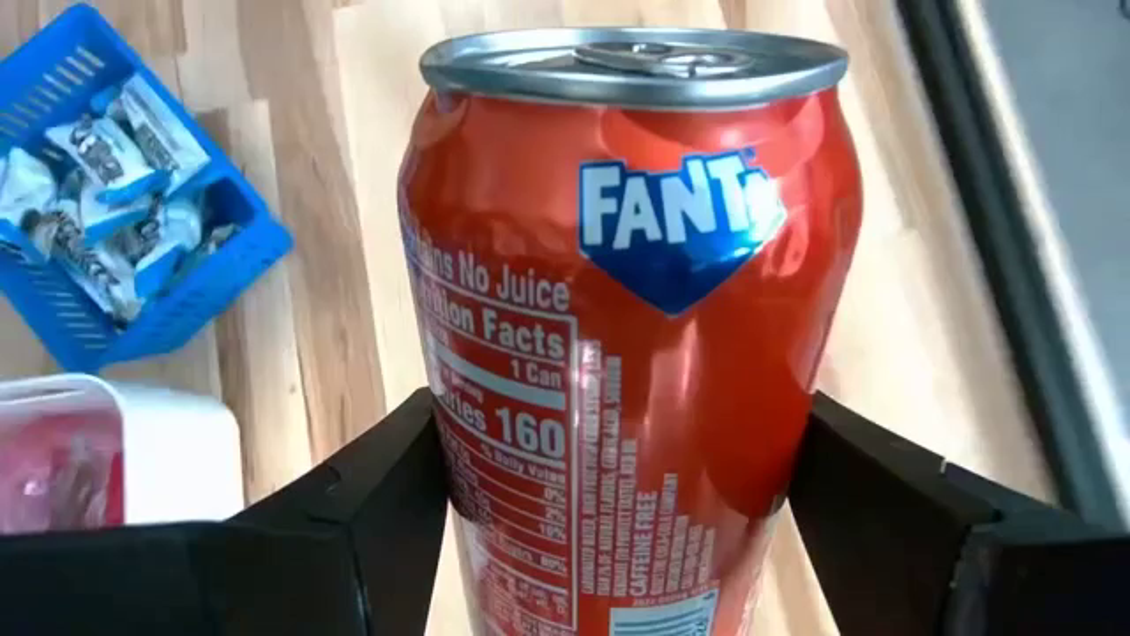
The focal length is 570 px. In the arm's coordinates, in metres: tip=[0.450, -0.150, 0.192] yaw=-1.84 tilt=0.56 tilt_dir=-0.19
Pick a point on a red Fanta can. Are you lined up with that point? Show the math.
Red Fanta can: pixel (629, 318)
Going straight down, the gripper lands at: (631, 415)
Error right in the picture ~ -0.003 m
Error up in the picture ~ 0.010 m
Picture right, in the arm's axes = (cos(yaw), sin(yaw)) = (cos(-1.84), sin(-1.84)) = (-0.266, -0.964)
Picture up, in the arm's axes = (-sin(yaw), cos(yaw)) = (0.964, -0.266)
Move = error right * picture right + error up * picture up = -0.003 * (-0.266, -0.964) + 0.010 * (0.964, -0.266) = (0.010, 0.000) m
New position = tip + move = (0.450, -0.150) + (0.010, 0.000) = (0.460, -0.150) m
Length of the move = sqrt(0.010**2 + 0.000**2) = 0.010 m
Lined up (within 0.02 m)? 0.010 < 0.02, so yes
